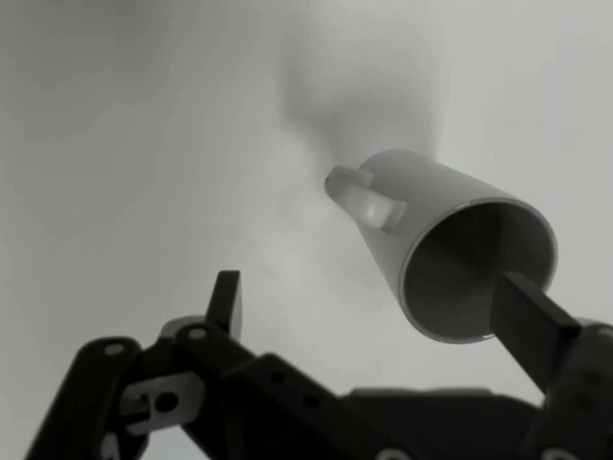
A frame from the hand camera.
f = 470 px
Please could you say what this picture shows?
It shows a dark robotic gripper close to a light-coloured mug lying on its side on a pale surface.
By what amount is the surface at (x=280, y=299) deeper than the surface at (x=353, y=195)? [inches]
5.3 inches
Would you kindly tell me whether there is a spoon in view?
No, there isn't one.
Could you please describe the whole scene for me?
A pale mug lies on its side on a plain, light surface, with its open end facing the lower right and its handle towards the upper left. The dark jaws and linkages of a gripper reach in from the bottom of the view, one of them overlapping the mug's rim. Soft shadows fall across the surface above the mug.
